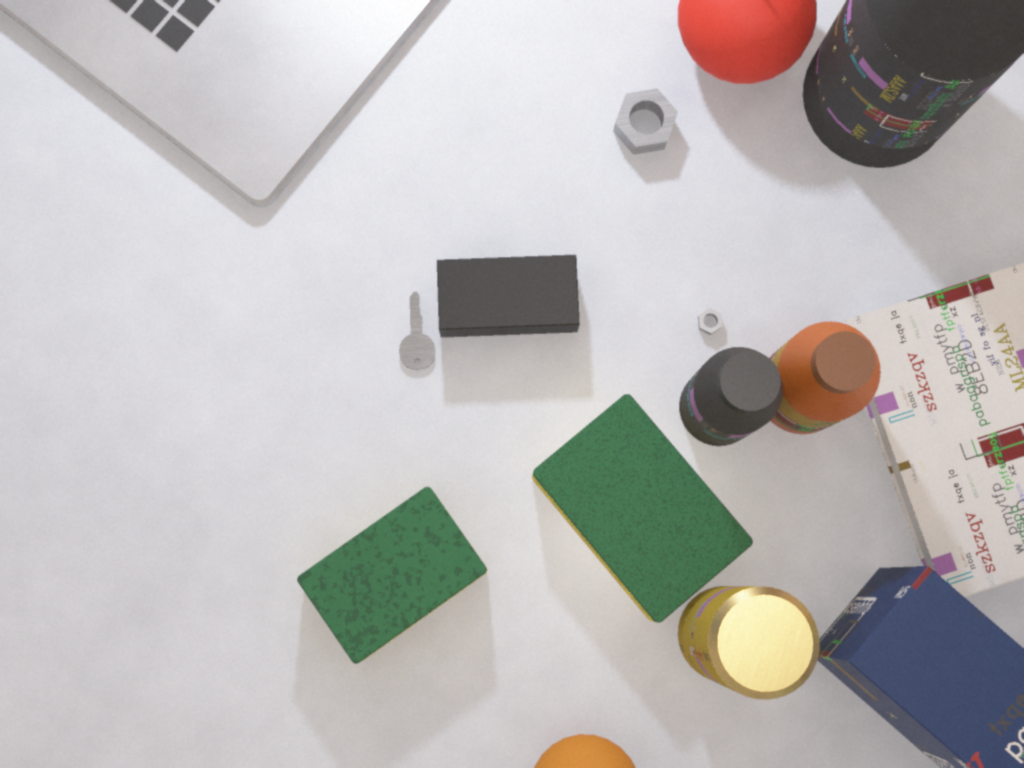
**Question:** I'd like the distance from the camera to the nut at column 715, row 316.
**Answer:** About 34.0 inches.

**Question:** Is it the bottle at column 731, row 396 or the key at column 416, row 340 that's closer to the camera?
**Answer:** The bottle.

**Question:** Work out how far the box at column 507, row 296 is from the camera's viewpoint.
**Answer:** About 33.1 inches.

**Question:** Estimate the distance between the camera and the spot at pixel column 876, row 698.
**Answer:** About 30.9 inches.

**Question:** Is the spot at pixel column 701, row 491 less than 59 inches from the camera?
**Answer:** Yes.

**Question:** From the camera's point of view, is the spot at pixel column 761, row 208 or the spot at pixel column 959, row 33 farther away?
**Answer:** The spot at pixel column 761, row 208.

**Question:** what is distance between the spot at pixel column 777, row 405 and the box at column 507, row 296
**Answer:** About 6.5 inches.

